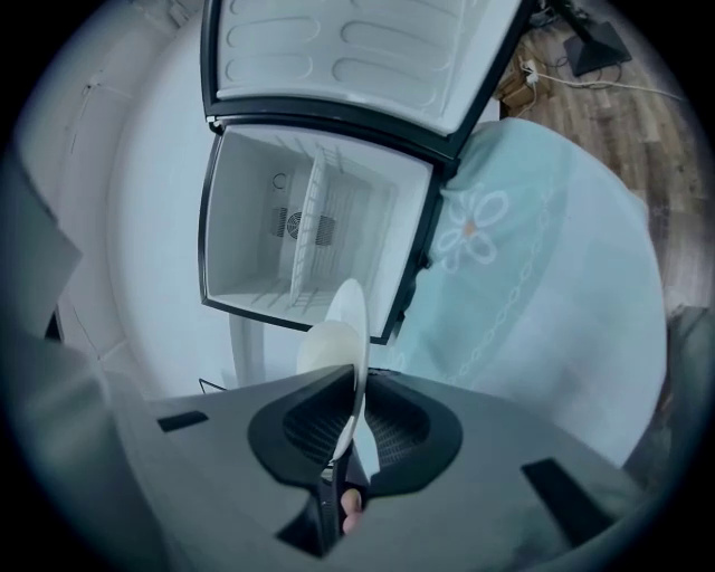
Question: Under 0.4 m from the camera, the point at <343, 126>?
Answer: Yep

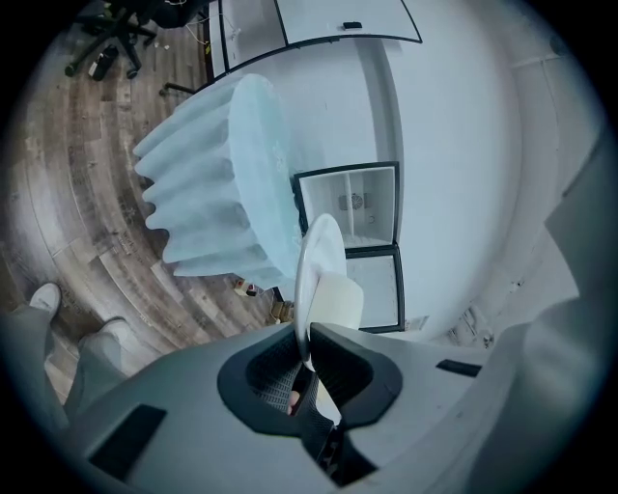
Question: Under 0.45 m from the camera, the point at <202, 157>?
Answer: Yep

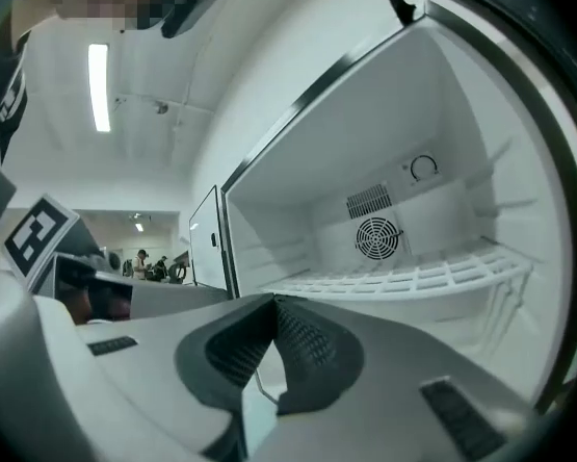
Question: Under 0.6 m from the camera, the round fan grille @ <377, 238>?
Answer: Yep

